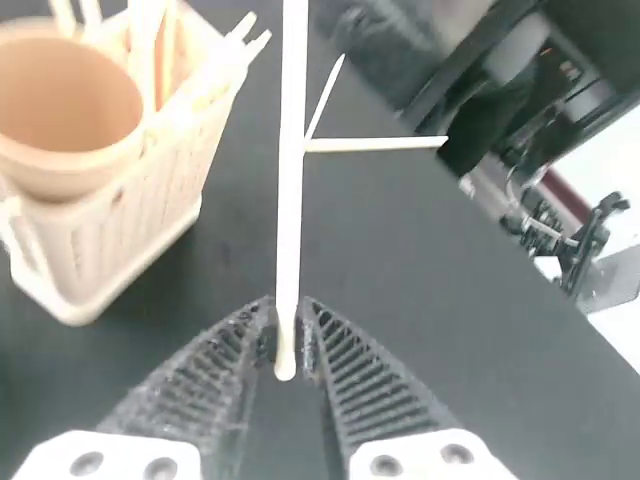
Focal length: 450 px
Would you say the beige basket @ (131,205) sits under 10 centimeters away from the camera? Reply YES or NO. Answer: NO
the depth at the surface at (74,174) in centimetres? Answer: around 19.7 centimeters
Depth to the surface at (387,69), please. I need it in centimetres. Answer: around 84.7 centimeters
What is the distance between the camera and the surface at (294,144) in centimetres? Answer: around 12.6 centimeters
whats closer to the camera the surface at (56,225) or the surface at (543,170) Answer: the surface at (56,225)
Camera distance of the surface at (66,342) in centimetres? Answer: around 32.9 centimeters
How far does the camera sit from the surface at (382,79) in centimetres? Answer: around 86.2 centimeters
